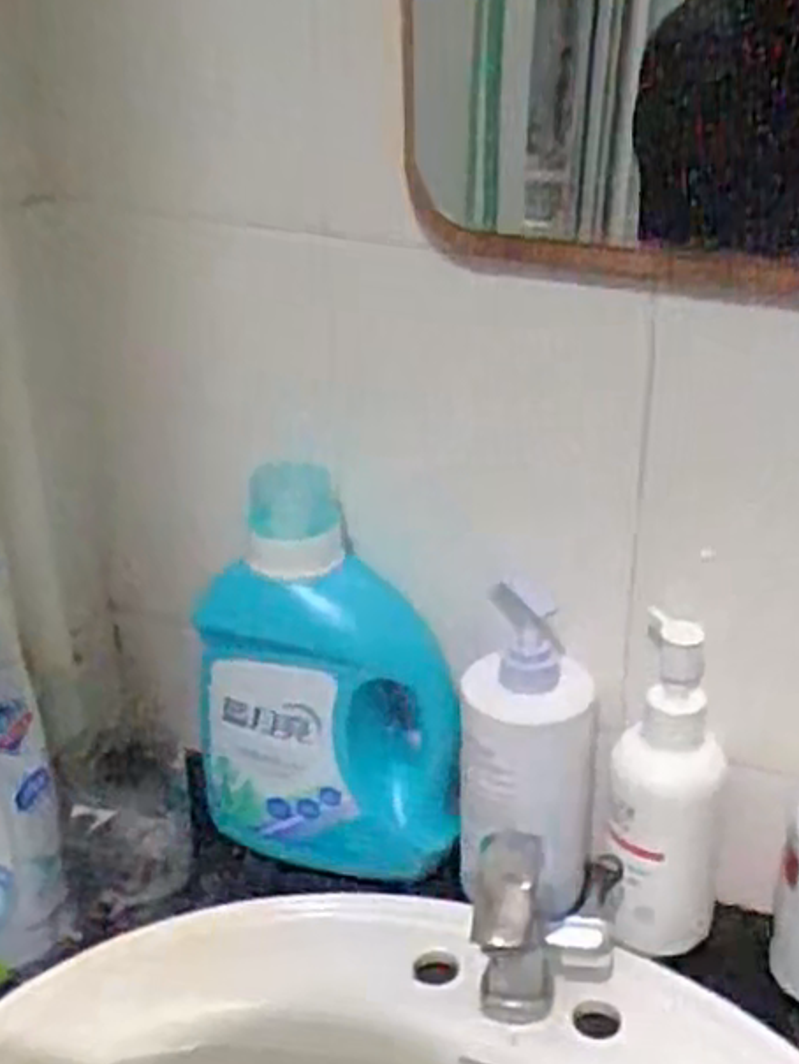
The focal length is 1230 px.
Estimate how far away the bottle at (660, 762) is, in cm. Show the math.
Edges: (682, 618), (648, 957)
Physical span ≈ 20.0 cm
Apparent span = √((682 − 648)² + (957 − 618)²) = 341 px
Depth = focal length × physical span / apparent span = 1230 × 20.0 / 341 = 72.1 cm
